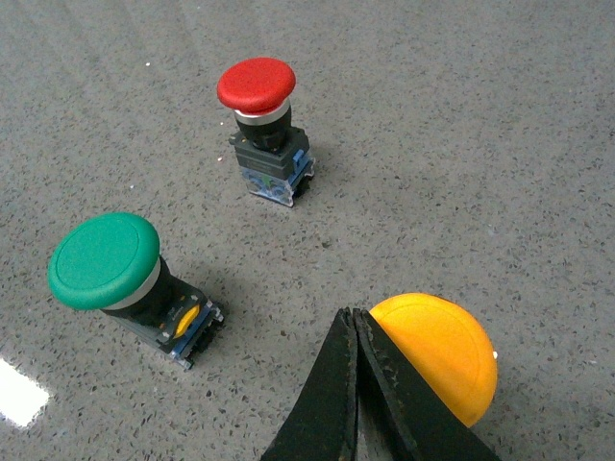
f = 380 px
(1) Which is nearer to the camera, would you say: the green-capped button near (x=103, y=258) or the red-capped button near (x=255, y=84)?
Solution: the green-capped button
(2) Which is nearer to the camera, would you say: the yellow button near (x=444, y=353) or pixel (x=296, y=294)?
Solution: the yellow button near (x=444, y=353)
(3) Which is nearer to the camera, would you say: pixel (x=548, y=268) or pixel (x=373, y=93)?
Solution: pixel (x=548, y=268)
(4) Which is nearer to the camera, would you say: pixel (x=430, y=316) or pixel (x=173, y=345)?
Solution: pixel (x=430, y=316)
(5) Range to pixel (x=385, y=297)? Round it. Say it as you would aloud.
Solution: eight inches
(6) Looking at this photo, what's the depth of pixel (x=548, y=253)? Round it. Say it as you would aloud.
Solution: eight inches
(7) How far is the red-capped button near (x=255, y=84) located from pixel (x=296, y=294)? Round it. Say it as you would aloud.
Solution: four inches
